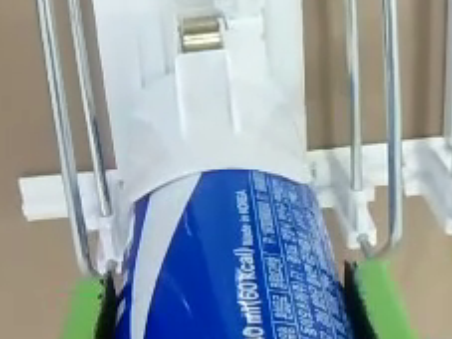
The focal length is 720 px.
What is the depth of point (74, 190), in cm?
23.6
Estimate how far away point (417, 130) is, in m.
0.245
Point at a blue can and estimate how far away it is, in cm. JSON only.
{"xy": [231, 302], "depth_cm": 11.9}
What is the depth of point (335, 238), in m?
0.263
